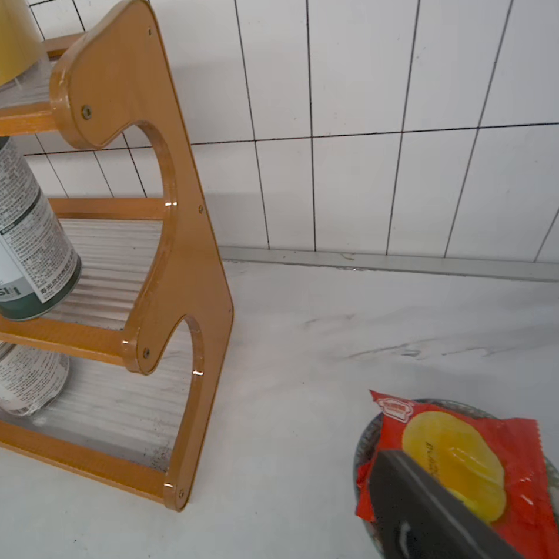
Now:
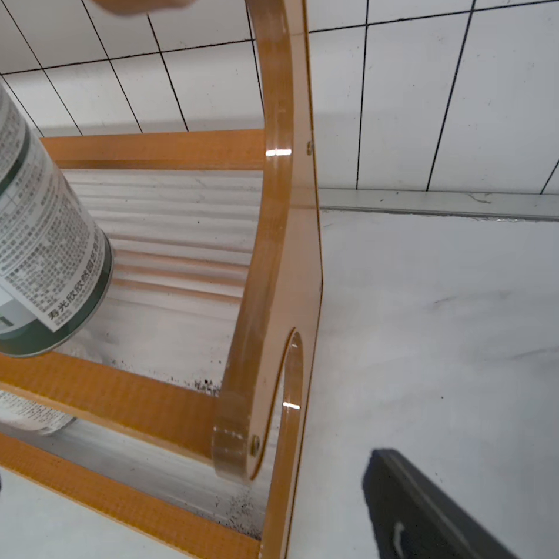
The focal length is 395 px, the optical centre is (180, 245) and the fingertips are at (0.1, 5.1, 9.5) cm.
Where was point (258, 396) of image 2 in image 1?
[147, 326]
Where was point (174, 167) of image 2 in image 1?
[122, 218]
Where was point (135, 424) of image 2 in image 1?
[84, 346]
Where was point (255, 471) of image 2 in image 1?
[148, 371]
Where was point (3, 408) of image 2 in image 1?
out of view
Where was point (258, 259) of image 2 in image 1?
[157, 258]
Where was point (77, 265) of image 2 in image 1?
[60, 264]
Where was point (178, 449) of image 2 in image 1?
[106, 354]
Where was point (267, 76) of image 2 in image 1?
[163, 168]
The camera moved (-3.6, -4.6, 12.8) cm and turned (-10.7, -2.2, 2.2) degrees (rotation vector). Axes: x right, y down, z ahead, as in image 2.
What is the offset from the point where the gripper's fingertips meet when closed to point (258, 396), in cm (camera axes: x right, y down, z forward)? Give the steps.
Same point in image 1: (147, 326)
Lens distortion: small
With the camera's turn undone = (147, 326) rotated by (10.7, 2.2, -2.2) degrees = (164, 252)
Disparity in y = 252 − 396 = -144 px
Pixels from centre = 252 − 245 = 7 px
Depth = (focal length × move down − pixels from centre × move ahead) ÷ disparity = (395 × (-4.6) − 7 × 12.8) ÷ (-144) = (-1817 − 89.6) ÷ (-144) = -1906.6 ÷ (-144) = 13.2 cm
Right of the camera ≈ 2.6 cm
Down from the camera ≈ 4.7 cm
Offset = (right, down, depth) − fingertips = (2.6, 4.7, 13.2) − (0.1, 5.1, 9.5) = (2.5, -0.4, 3.7) cm
Is that point where the fingertips would close? no
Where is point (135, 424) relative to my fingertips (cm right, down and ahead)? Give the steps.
Same point in image 1: (84, 346)
Lens distortion: small
With the camera's turn undone = (84, 346) rotated by (10.7, 2.2, -2.2) degrees = (105, 273)
Disparity in y = 273 − 424 = -151 px
Pixels from centre = 273 − 245 = 28 px
Depth = (focal length × move down − pixels from centre × move ahead) ÷ disparity = (395 × (-4.6) − 28 × 12.8) ÷ (-151) = (-1817 − 358.4) ÷ (-151) = -2175.4 ÷ (-151) = 14.4 cm
Right of the camera ≈ -1.6 cm
Down from the camera ≈ 6.1 cm
Offset = (right, down, depth) − fingertips = (-1.6, 6.1, 14.4) − (0.1, 5.1, 9.5) = (-1.7, 1.0, 4.9) cm
Is that point where the fingertips would close? no
